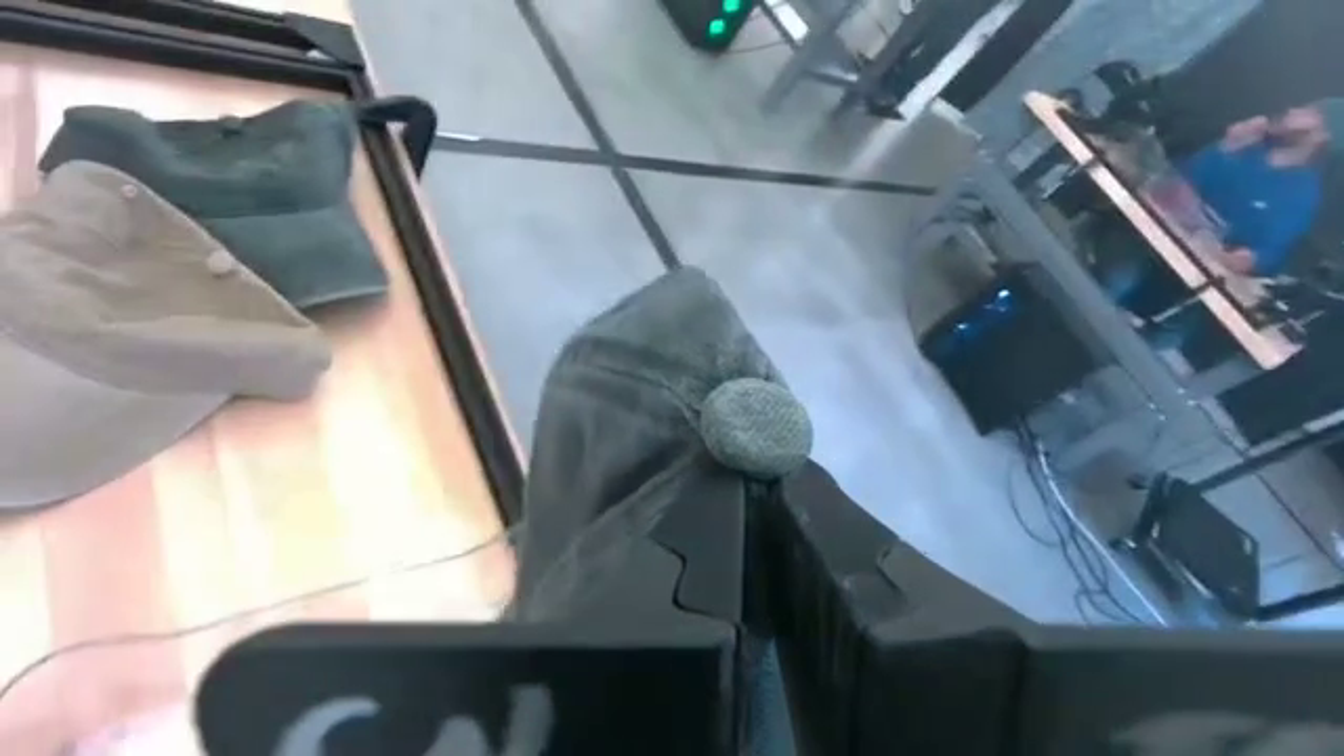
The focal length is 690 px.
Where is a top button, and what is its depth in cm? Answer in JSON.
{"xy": [752, 421], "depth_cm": 9.9}
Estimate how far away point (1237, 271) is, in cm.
238.9
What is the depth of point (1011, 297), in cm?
259.2
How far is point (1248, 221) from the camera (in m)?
2.45
